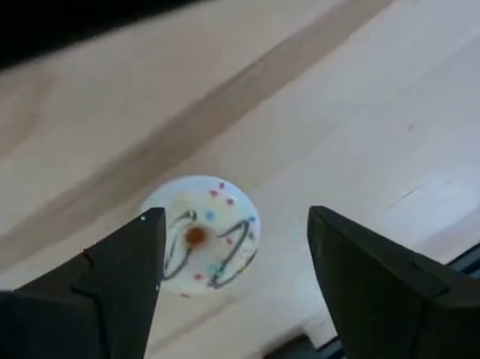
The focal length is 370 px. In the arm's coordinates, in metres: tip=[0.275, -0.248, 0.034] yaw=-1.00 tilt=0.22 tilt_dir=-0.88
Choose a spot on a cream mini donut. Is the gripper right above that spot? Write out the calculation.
Cream mini donut: at (202, 250)
Where the gripper would land: (213, 185)
Offset right in the picture ≈ -0.005 m
Offset up in the picture ≈ -0.026 m
Picture right, in the arm's axes = (cos(yaw), sin(yaw)) = (cos(-1.00), sin(-1.00)) = (0.540, -0.841)
Picture up, in the arm's axes = (-sin(yaw), cos(yaw)) = (0.841, 0.540)
Move = offset right × picture right + offset up × picture up = -0.005 × (0.540, -0.841) + (-0.026) × (0.841, 0.540) = (-0.025, -0.010) m
Target = tip + move = (0.275, -0.248) + (-0.025, -0.010) = (0.250, -0.258) m
Distance to move = √((-0.025)² + (-0.010)²) = 0.027 m
Lined up (within 0.02 m)? 0.027 ≥ 0.02, so no
